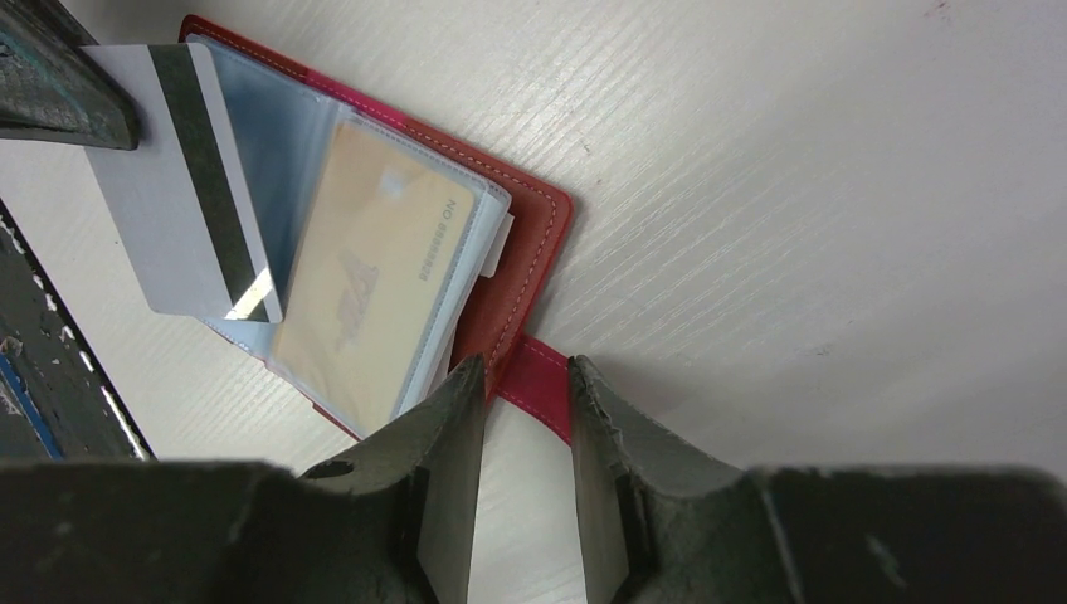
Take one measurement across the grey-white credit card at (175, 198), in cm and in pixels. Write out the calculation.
Actual size: about 8.4 cm
Edge pixels: (133, 45), (208, 317)
Apparent size = sqrt((208 - 133)^2 + (317 - 45)^2) = 282 px
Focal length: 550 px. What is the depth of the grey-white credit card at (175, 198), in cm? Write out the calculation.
Depth = focal length * actual size / apparent size = 550 * 8.4 / 282 = 16.4 cm
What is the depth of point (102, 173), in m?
0.17
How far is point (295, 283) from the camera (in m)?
0.18
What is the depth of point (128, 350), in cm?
23.9
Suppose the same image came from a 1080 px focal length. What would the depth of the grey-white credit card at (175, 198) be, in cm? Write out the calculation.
Depth = focal length * actual size / apparent size = 1080 * 8.4 / 282 = 32.2 cm
